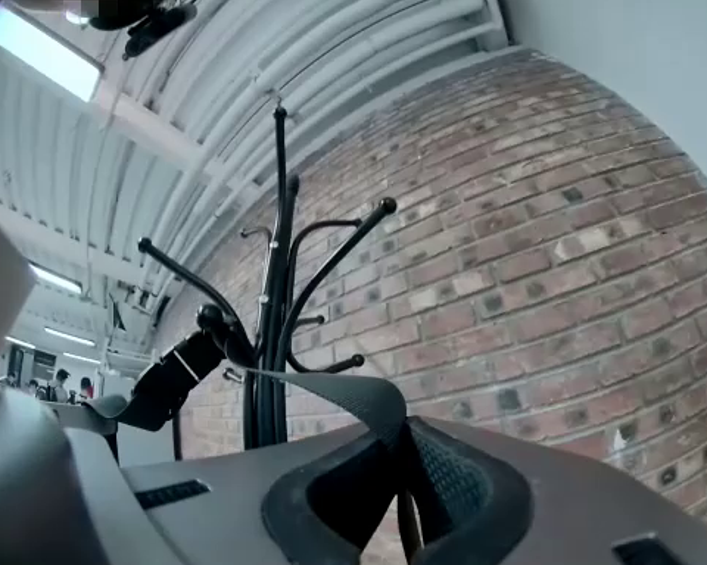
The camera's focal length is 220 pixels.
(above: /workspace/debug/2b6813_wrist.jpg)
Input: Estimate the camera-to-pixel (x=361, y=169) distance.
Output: 802 millimetres
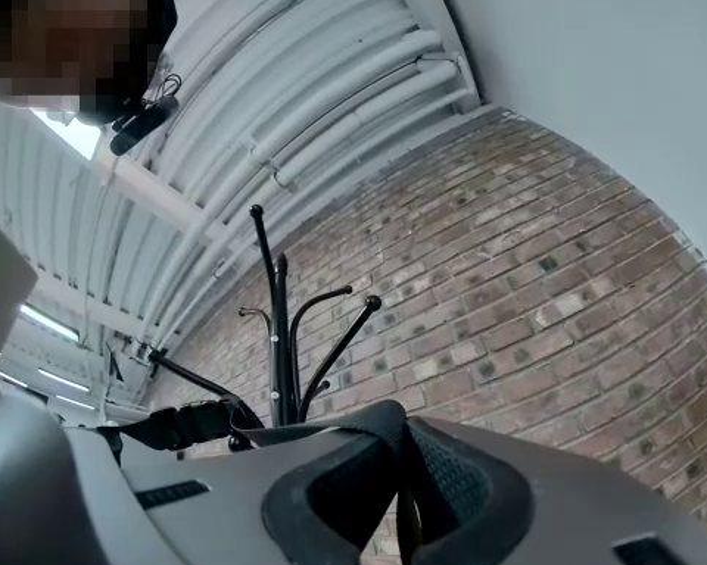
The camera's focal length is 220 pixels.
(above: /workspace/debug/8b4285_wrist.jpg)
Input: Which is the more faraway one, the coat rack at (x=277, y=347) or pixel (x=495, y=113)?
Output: pixel (x=495, y=113)
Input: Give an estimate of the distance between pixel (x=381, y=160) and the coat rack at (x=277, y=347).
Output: 1145 millimetres
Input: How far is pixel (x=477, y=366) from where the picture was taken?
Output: 417 millimetres
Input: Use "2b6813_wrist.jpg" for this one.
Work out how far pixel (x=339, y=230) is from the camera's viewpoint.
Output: 731 millimetres
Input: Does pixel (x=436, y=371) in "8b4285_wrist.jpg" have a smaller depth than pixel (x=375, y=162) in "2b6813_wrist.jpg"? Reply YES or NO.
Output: YES
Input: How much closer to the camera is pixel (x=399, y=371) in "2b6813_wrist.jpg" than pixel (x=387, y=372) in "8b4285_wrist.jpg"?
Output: 118 millimetres
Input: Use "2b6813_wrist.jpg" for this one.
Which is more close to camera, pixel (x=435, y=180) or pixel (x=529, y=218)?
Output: pixel (x=529, y=218)
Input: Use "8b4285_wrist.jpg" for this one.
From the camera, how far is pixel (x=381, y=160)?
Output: 1158 millimetres
